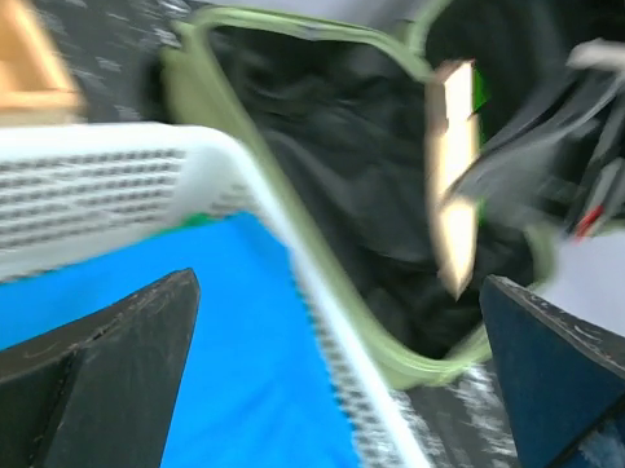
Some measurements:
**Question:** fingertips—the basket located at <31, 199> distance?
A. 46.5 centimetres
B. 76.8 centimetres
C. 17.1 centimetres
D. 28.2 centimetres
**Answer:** D

